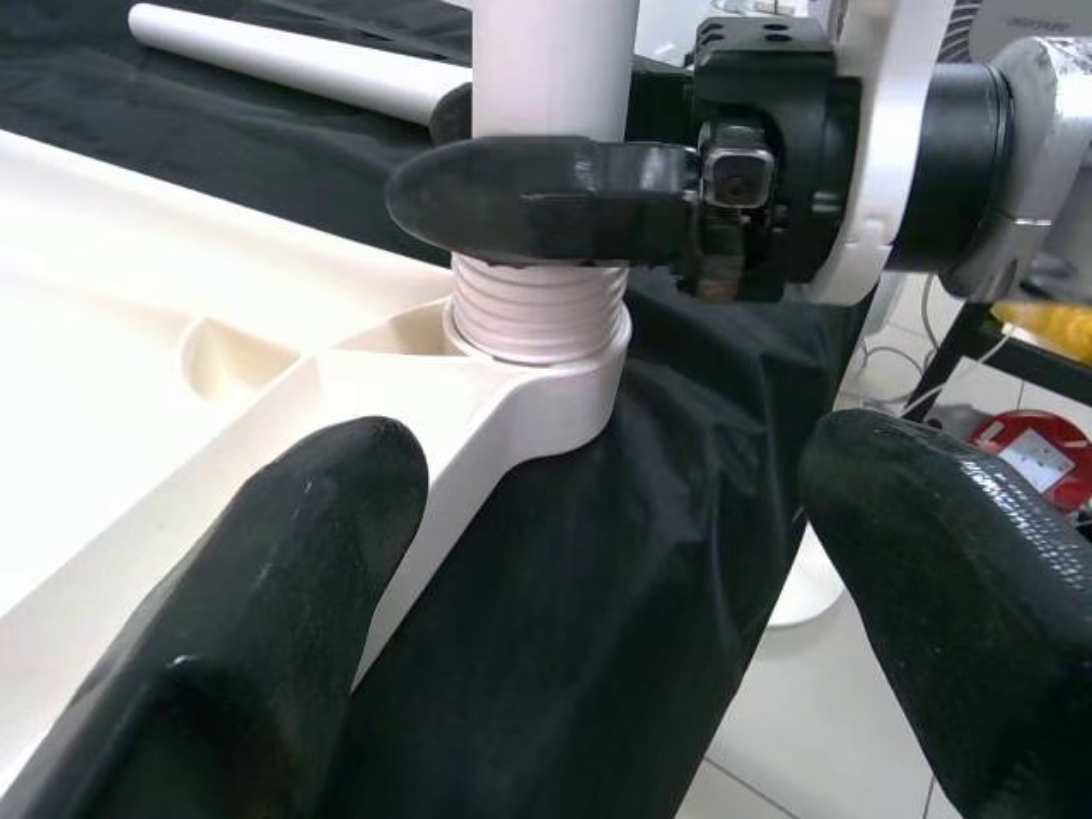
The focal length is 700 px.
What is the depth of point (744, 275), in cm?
15.9
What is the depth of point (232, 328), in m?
0.202
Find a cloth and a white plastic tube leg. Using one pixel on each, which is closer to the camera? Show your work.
Cloth: pixel (558, 678), depth ~ 16.3 cm
White plastic tube leg: pixel (400, 86), depth ~ 36.4 cm
Depths: 16.3 < 36.4
Closer: cloth
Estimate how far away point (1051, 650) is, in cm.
5.8
